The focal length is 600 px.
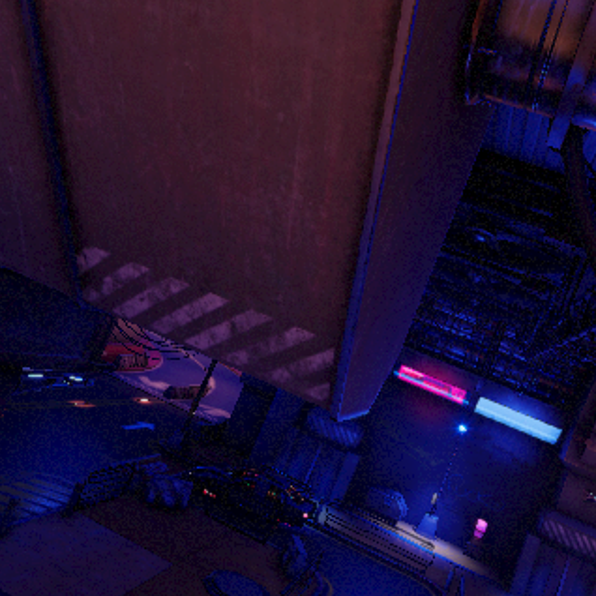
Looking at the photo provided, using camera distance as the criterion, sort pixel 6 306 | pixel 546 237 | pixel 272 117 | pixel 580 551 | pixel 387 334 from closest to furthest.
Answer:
pixel 272 117 < pixel 387 334 < pixel 6 306 < pixel 546 237 < pixel 580 551

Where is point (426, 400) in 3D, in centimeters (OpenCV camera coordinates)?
(746, 572, 3400)

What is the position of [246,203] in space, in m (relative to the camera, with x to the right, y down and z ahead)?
(-0.37, -0.73, 4.60)

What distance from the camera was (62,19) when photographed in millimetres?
4447

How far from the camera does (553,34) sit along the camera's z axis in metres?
4.23

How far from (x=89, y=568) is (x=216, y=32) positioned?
16616 millimetres

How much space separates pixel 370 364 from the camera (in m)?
5.99

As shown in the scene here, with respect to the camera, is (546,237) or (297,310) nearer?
(297,310)

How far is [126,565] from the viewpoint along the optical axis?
18.1 meters

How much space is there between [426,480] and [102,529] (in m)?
19.2

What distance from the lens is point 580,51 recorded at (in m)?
3.97

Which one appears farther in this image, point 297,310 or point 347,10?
point 297,310

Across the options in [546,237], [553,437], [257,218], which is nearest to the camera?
[257,218]

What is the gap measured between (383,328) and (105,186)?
9.34ft

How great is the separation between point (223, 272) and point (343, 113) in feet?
6.27

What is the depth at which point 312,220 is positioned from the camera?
14.4 feet

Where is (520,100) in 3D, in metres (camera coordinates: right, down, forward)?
(1.94, -1.73, 4.89)

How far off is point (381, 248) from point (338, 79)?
4.54 ft

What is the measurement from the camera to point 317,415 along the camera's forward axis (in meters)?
32.4

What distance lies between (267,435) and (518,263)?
1998cm

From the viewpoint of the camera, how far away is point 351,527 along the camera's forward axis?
2893 cm

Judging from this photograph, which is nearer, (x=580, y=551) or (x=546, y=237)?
(x=546, y=237)

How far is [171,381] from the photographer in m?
49.1
